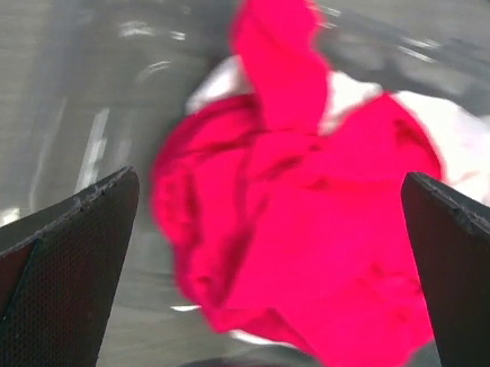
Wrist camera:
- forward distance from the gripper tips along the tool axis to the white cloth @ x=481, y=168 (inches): 6.1
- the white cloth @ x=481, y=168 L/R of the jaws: right
